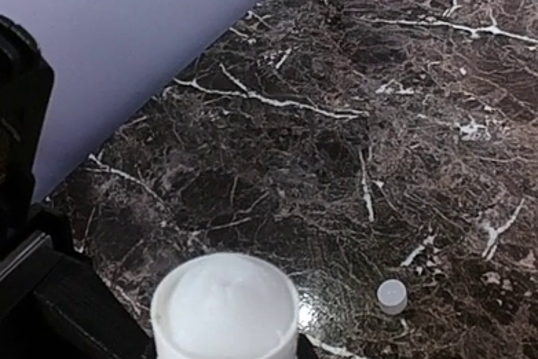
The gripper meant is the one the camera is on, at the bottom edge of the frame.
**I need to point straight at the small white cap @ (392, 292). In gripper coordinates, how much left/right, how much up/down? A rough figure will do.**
right by 5 inches / down by 7 inches

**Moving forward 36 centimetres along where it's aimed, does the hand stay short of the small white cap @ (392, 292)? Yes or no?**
no

